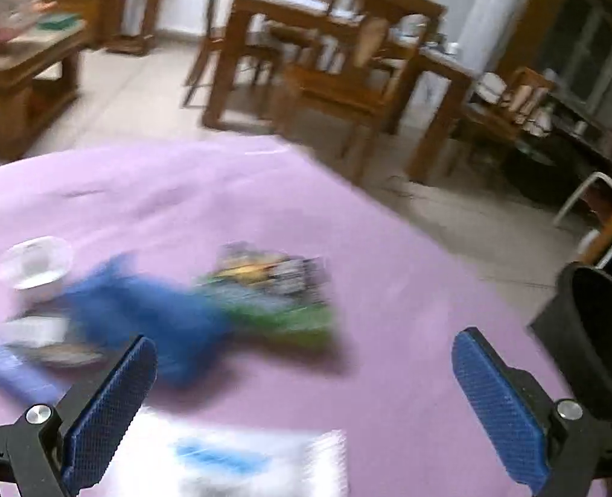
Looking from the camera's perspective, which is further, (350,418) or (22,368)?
(350,418)

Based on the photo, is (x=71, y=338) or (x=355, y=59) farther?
(x=355, y=59)

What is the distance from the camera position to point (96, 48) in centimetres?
244.0

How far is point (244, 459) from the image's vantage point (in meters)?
0.154

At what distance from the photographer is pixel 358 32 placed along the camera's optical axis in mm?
1296

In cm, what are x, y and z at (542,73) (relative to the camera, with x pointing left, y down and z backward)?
(-276.1, -200.4, -335.2)

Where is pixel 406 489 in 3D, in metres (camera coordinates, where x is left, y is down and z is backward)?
(-0.052, 0.127, -0.161)

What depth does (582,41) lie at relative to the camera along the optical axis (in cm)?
310.1

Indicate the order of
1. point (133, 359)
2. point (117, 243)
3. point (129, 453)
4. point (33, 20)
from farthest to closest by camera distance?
1. point (33, 20)
2. point (117, 243)
3. point (129, 453)
4. point (133, 359)

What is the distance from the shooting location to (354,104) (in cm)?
152.1

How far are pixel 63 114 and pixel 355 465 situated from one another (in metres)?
2.149

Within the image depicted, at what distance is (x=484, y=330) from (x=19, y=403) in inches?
12.13

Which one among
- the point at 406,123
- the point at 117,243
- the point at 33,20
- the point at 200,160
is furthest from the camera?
the point at 406,123

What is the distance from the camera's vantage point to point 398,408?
0.198 metres

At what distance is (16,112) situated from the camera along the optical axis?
1.132m

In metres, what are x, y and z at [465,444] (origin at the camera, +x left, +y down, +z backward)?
(-0.095, 0.118, -0.188)

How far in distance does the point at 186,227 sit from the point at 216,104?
1832 millimetres

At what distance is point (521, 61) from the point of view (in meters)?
3.117

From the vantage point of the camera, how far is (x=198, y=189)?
0.939ft

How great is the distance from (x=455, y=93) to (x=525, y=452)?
2.179 meters

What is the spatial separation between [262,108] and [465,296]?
2287mm

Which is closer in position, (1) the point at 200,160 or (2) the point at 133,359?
(2) the point at 133,359

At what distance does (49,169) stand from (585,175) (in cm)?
396.2
